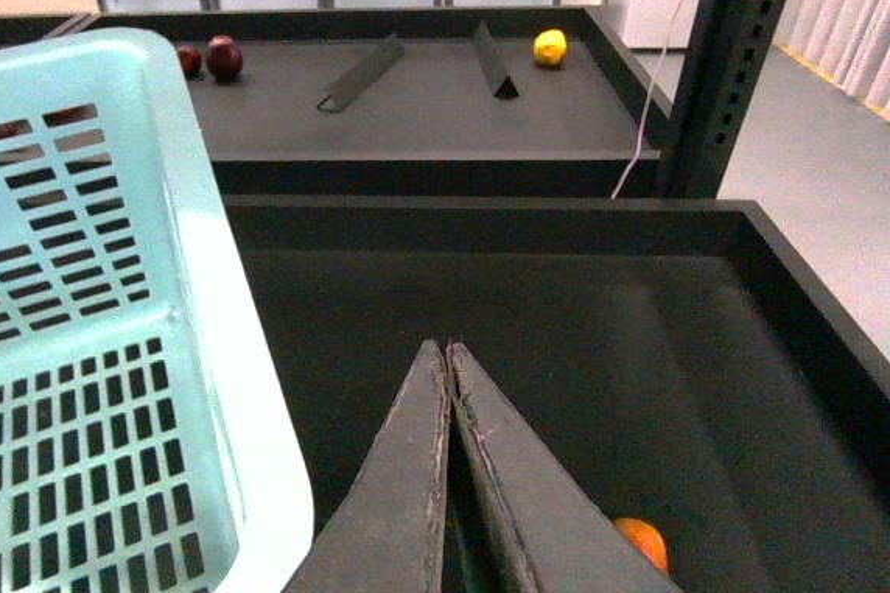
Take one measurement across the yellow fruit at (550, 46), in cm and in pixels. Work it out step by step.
Actual size: about 7.8 cm
Edge pixels: (550, 28), (550, 67)
Size in pixels = 67 - 28 = 39 px
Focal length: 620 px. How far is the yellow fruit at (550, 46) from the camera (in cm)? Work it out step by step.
Depth = focal length * actual size / size in pixels = 620 * 7.8 / 39 = 124.0 cm
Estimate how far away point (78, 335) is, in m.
0.376
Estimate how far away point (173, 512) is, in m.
0.321
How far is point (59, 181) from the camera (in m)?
0.296
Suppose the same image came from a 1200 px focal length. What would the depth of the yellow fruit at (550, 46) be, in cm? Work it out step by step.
Depth = focal length * actual size / size in pixels = 1200 * 7.8 / 39 = 240.0 cm
